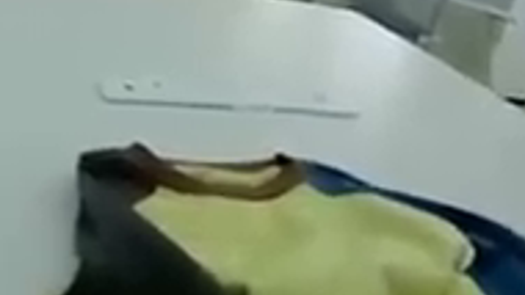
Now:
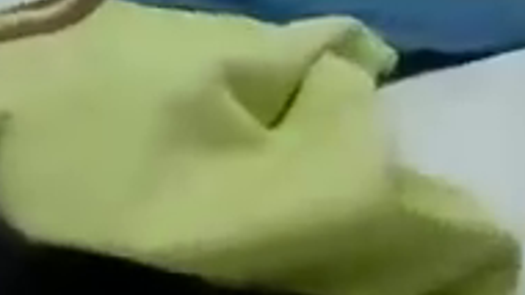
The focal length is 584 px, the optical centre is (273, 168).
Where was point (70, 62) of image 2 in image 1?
[275, 234]
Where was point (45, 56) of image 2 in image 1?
[255, 222]
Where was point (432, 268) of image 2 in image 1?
out of view
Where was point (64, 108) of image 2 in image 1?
out of view
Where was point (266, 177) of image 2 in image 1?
out of view
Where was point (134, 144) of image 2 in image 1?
out of view
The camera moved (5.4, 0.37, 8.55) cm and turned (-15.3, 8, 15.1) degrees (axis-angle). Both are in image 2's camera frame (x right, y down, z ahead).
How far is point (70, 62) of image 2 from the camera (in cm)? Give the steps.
Same point in image 1: (275, 234)
Lens distortion: too large to triangulate
Depth ≈ 29.1 cm
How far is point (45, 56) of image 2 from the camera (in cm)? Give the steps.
Same point in image 1: (255, 222)
Lens distortion: too large to triangulate
Depth ≈ 29.4 cm
